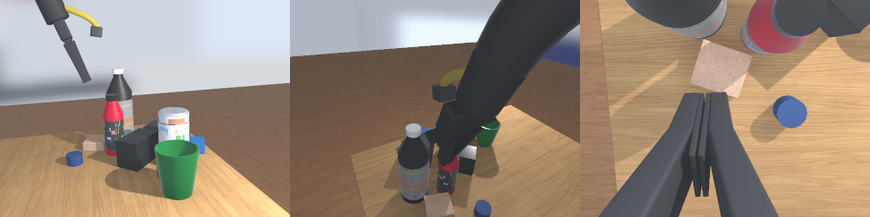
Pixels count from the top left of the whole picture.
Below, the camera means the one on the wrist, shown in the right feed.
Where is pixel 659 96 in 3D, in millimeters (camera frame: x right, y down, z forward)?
(-86, -16, 284)

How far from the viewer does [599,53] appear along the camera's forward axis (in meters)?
0.989

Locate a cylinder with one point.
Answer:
[789, 111]

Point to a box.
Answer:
(721, 69)

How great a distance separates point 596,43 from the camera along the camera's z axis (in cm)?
97.7

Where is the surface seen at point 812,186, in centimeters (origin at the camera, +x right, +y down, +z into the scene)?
(12.3, 10.8, 31.6)

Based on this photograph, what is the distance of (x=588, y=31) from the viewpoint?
963mm

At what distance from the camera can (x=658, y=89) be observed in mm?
281

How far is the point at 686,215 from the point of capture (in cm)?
32.8

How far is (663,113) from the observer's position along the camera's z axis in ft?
0.950

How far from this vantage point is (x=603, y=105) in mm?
1051

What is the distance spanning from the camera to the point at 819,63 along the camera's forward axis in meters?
0.272
